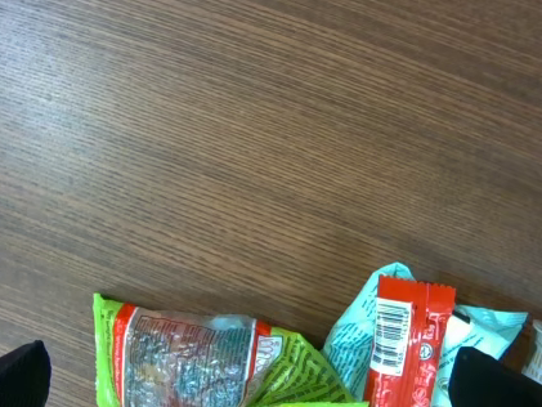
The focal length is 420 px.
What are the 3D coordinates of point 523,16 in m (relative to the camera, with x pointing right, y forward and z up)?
(0.140, 0.240, 0.104)

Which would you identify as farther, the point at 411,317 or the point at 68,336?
the point at 68,336

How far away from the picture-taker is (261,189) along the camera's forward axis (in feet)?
0.772

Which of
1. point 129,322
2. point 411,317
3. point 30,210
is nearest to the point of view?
point 411,317

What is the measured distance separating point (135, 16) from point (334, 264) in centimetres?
18.1

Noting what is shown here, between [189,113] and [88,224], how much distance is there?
8.6cm

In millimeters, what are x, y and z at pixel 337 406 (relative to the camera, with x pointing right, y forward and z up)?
(31, 193, -94)

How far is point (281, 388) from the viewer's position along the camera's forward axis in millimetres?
200

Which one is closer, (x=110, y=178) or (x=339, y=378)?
(x=339, y=378)

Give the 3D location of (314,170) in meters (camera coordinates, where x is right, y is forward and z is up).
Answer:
(0.024, 0.236, 0.018)

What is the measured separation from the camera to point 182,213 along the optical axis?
234 mm

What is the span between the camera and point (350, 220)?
9.27 inches

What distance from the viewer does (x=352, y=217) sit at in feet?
0.773

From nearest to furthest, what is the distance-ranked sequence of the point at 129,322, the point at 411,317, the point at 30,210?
the point at 411,317 < the point at 129,322 < the point at 30,210

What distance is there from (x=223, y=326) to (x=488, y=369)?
15.2 centimetres

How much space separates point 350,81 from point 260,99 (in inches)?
2.03

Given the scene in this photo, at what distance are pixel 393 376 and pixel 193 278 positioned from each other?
0.114 m

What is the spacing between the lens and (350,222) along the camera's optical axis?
0.235 metres

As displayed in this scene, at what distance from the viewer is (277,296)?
0.233 metres

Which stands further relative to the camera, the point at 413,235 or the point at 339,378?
the point at 413,235

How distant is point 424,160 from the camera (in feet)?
0.778

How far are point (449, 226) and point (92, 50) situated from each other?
226 millimetres

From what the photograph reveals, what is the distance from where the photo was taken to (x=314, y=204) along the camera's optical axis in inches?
9.27
